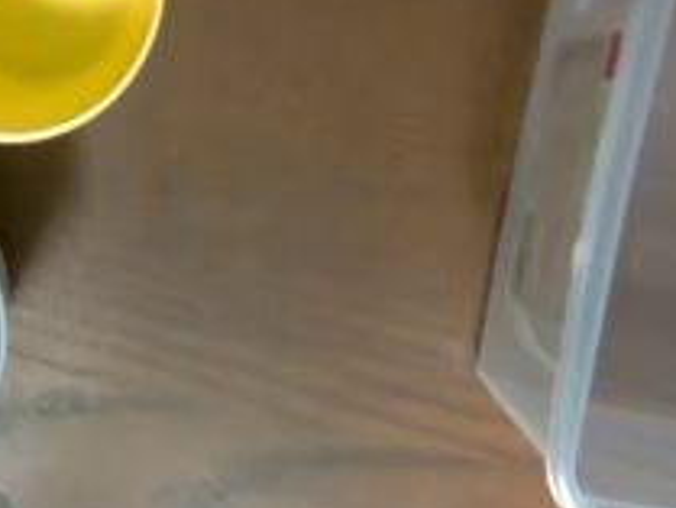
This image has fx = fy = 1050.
Can you tell if the spot at pixel (606, 101) is closer to the camera than the spot at pixel (367, 156)?
a: No b: Yes
b
Estimate the distance between the camera and the spot at pixel (173, 205).
a: 19.6 centimetres b: 33.8 centimetres
b
the depth at the spot at pixel (182, 389)?
a: 34.7 centimetres b: 21.9 centimetres
a
Could you check if the spot at pixel (283, 1) is closer to the camera than 60 centimetres?
a: Yes b: No
a
Looking at this photo, what's the depth of the spot at pixel (53, 399)?
a: 34.0 centimetres b: 18.1 centimetres
a
Could you estimate how far the spot at pixel (392, 140) is from the camera?
a: 20.5 centimetres b: 58.9 centimetres c: 12.1 centimetres d: 34.8 centimetres
d
